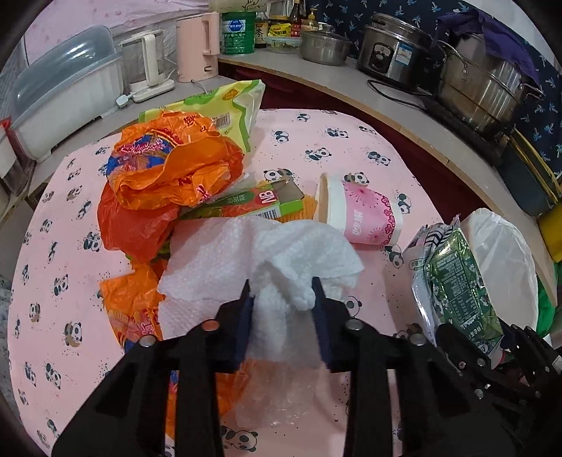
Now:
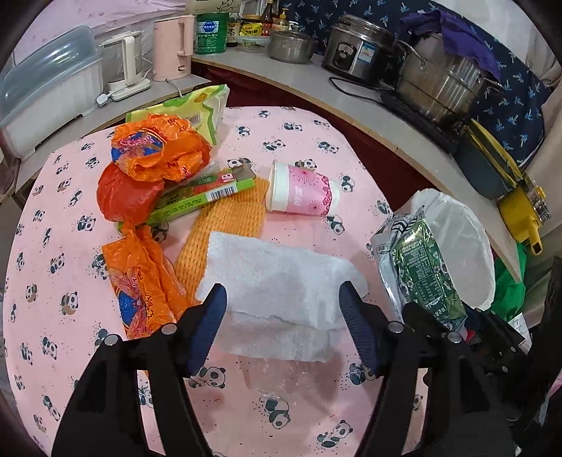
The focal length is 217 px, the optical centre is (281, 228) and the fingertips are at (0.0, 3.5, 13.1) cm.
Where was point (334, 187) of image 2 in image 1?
[396, 210]
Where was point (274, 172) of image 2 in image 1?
[326, 190]
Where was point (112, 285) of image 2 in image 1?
[115, 331]
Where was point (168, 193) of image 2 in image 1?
[189, 212]
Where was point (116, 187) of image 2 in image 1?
[114, 209]
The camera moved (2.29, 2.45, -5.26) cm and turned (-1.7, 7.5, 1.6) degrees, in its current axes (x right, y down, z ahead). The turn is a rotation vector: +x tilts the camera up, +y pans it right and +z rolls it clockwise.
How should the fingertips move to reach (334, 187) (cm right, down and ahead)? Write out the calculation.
Match in image 1: (396, 210)
Lens distortion: too large to triangulate
Depth ≈ 26.0 cm
Right of the camera ≈ 6.6 cm
Down from the camera ≈ -5.0 cm
From the fingertips = (right, down, depth) - fingertips = (6.6, -5.0, 26.0) - (0.0, 3.5, 13.1) = (6.6, -8.5, 12.9) cm
Would closing now pinch that exact spot? no
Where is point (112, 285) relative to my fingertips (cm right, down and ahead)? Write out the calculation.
Match in image 1: (115, 331)
Lens distortion: too large to triangulate
Depth ≈ 16.6 cm
Right of the camera ≈ -17.3 cm
Down from the camera ≈ 5.9 cm
From the fingertips = (right, down, depth) - fingertips = (-17.3, 5.9, 16.6) - (0.0, 3.5, 13.1) = (-17.3, 2.4, 3.5) cm
Would closing now pinch that exact spot? no
